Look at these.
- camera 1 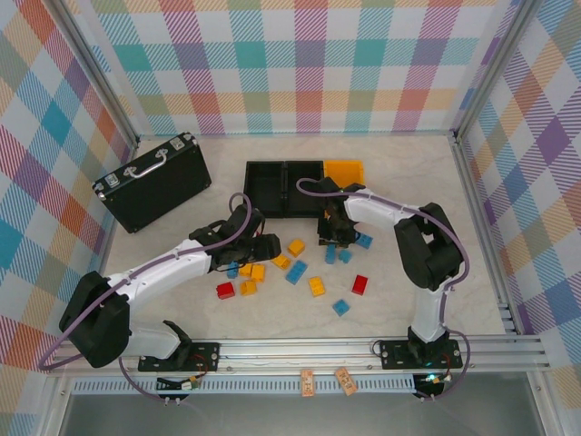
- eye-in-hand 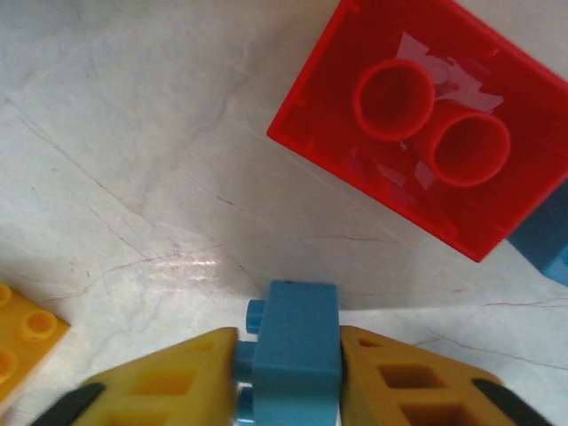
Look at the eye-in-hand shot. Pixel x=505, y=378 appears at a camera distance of four inches.
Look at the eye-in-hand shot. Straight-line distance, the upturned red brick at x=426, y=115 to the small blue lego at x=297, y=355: two inches.
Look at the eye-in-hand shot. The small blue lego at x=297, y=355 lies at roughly three inches from the camera.
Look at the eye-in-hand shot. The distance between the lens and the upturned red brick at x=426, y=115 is two inches.
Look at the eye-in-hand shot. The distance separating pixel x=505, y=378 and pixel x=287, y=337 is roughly three inches.
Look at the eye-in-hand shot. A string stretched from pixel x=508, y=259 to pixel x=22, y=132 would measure five inches.
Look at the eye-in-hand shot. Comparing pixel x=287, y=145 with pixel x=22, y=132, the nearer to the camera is pixel x=287, y=145.
